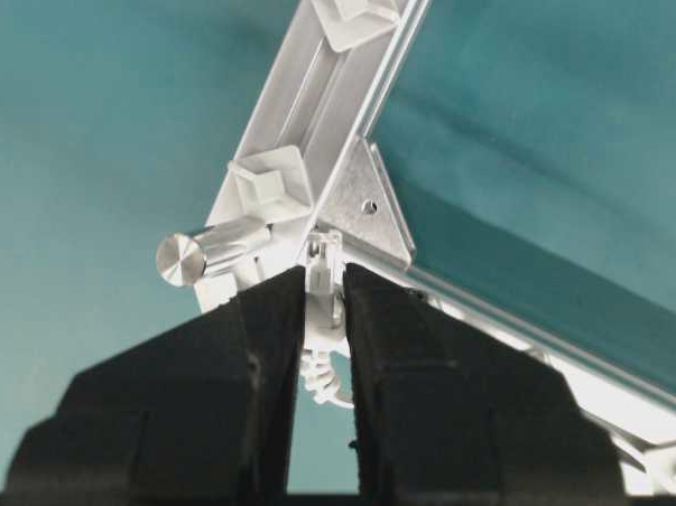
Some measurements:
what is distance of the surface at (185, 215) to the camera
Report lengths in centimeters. 24.7 cm
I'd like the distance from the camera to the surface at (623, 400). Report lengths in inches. 7.6 in
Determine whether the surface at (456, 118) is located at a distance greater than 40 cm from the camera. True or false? false
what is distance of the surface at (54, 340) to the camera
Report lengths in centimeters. 26.2 cm
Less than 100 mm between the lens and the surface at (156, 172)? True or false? false
